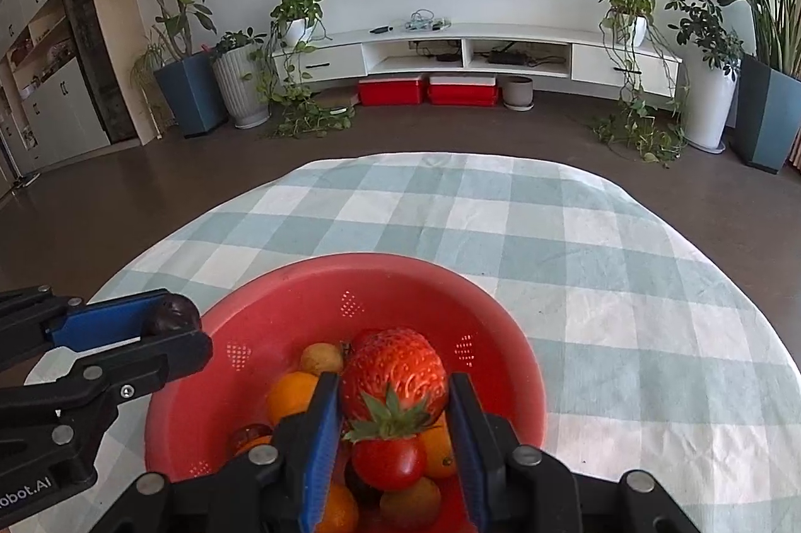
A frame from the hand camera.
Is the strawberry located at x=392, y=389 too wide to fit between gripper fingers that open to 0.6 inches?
Yes
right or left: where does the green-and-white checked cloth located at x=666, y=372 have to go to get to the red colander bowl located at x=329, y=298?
Left
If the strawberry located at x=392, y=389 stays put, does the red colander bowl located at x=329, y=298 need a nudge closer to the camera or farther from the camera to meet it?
Closer
